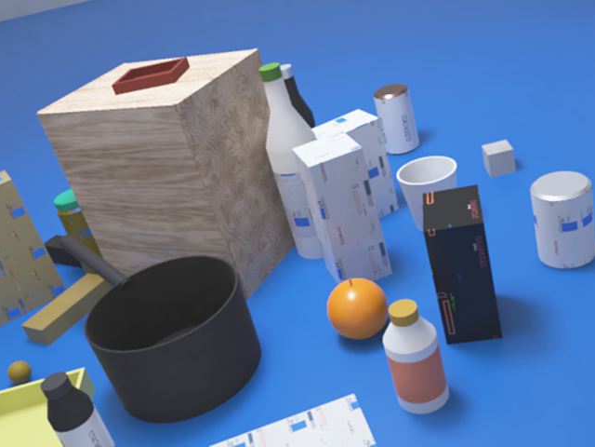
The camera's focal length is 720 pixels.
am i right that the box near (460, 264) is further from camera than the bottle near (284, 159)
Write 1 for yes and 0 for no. 0
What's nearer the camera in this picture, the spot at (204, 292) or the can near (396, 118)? The spot at (204, 292).
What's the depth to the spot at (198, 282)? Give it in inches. ~39.7 inches.
